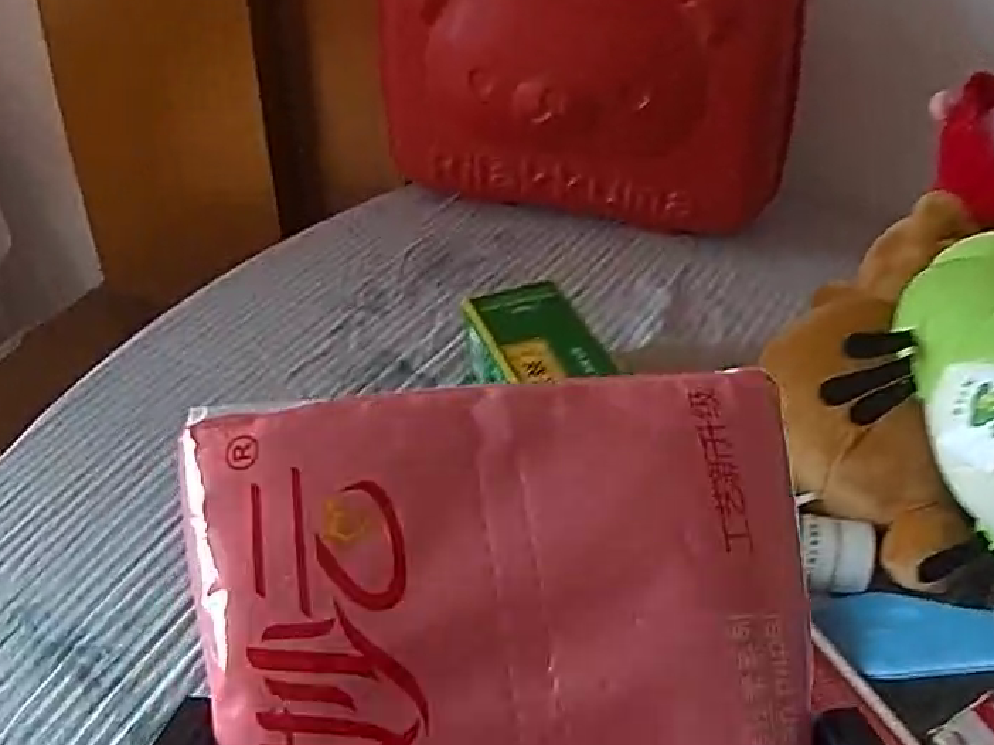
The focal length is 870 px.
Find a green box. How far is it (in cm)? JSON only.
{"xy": [533, 339], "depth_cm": 41.7}
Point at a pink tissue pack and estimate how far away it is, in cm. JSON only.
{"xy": [517, 725], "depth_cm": 10.5}
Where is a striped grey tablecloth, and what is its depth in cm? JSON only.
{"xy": [21, 656], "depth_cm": 34.9}
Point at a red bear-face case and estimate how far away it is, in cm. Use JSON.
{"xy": [586, 75], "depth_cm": 49.7}
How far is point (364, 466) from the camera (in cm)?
11.0
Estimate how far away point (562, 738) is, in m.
0.105
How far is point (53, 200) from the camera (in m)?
1.052
